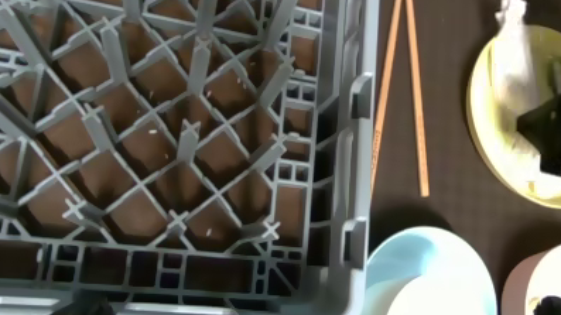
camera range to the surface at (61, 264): 31.1 cm
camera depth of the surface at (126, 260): 32.2 cm
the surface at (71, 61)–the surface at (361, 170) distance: 22.7 cm
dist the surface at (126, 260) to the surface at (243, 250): 8.1 cm
